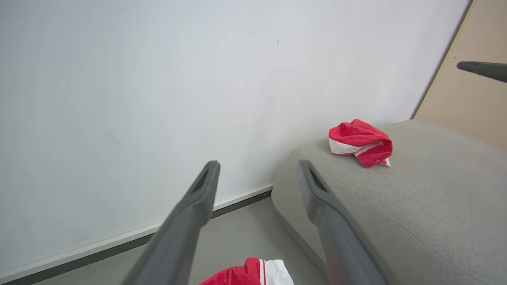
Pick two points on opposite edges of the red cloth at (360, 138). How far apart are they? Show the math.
True span ≈ 17.0 cm
Opposite edges: (341, 123), (386, 158)
Apparent span = √((386 − 341)² + (158 − 123)²) = 57 px
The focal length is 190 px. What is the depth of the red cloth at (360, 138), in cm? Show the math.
Depth = focal length × true span / apparent span = 190 × 17.0 / 57 = 56.7 cm
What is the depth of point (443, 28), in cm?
104.1
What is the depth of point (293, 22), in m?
0.54
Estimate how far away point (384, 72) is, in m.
0.92
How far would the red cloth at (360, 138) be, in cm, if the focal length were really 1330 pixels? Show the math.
Depth = focal length × true span / apparent span = 1330 × 17.0 / 57 = 396.7 cm
